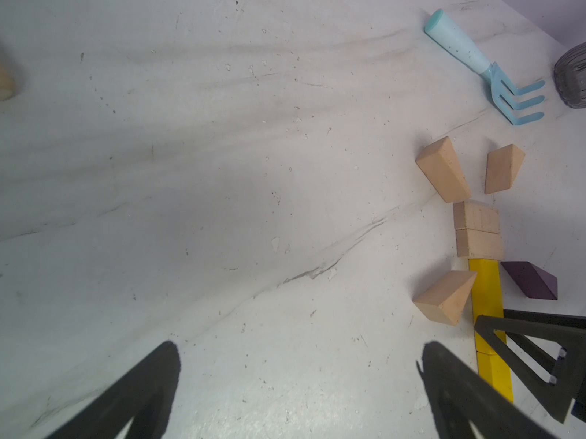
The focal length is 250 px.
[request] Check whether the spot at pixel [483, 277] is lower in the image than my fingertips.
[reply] no
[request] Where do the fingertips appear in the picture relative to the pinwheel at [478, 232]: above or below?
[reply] below
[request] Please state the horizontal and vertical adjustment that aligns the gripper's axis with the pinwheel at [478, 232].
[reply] 19.6 centimetres right; 5.1 centimetres down
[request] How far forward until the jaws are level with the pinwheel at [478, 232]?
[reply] 17.6 centimetres
